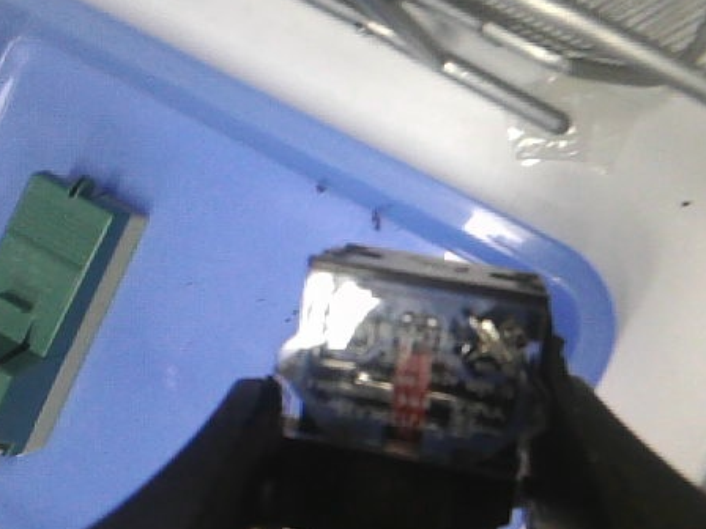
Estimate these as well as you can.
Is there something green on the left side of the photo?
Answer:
Yes, there is a green object on the left side.
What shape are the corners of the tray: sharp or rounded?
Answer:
Rounded
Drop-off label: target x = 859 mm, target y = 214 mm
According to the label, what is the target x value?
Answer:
The target x value is 859 mm.
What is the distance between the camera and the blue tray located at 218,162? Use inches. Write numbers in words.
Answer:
Fourteen inches.
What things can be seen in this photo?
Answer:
A blue tray, a green block-like part, a shiny dark object with a red stripe, some metal rods and a bit of clear plastic are in view.
